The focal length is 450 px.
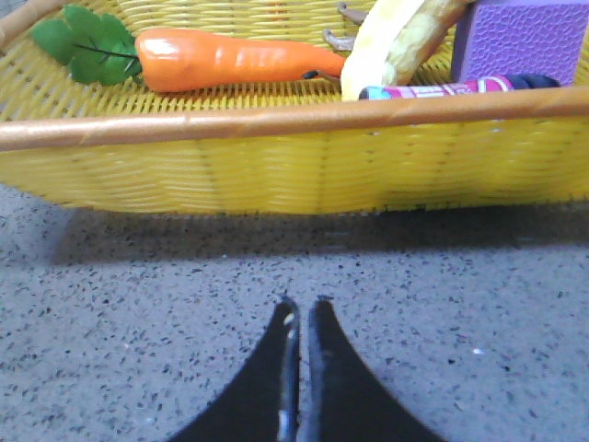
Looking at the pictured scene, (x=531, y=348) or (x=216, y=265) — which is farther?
(x=216, y=265)

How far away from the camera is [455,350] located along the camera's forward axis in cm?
15.5

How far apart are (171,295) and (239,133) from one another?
0.242ft

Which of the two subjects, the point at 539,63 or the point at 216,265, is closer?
the point at 216,265

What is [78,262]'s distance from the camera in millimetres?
191

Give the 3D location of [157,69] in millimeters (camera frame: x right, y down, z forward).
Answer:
(-91, -92, 294)

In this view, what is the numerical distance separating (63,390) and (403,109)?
140mm

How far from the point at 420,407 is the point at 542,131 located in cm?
9.6

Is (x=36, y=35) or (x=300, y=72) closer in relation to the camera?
(x=36, y=35)

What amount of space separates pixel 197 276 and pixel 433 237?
103mm

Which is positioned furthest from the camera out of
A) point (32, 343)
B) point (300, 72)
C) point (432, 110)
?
point (300, 72)

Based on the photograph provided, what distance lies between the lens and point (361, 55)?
0.905ft

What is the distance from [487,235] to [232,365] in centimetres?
12.3

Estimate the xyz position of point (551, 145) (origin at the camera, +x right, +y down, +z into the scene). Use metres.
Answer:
(0.087, -0.022, 0.156)

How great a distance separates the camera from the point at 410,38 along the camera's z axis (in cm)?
26.7

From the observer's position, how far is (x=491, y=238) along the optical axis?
0.198 meters

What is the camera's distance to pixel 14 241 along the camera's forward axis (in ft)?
0.660

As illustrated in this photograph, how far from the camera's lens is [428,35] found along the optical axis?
0.268m

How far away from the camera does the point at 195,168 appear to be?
0.162m

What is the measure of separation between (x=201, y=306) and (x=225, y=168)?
0.053m

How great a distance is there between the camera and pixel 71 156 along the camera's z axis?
15.3 cm

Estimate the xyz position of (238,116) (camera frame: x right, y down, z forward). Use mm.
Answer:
(-18, -29, 140)

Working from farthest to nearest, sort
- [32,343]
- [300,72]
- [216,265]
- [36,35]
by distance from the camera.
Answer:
[300,72] > [36,35] > [216,265] > [32,343]
